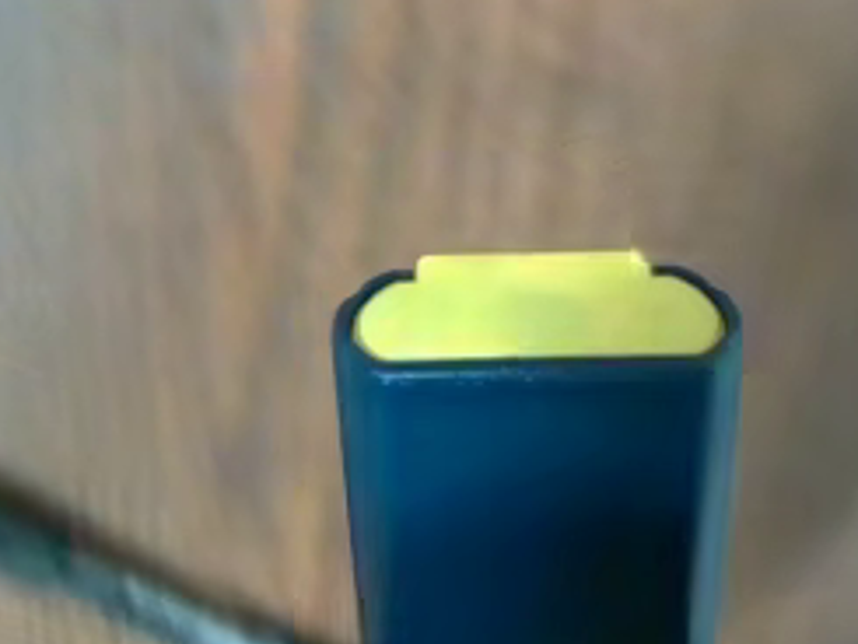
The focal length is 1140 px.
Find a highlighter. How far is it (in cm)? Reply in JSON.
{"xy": [530, 365], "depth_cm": 7.0}
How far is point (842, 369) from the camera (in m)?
0.257
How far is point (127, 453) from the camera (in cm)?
21.2
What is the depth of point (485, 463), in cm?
7.2
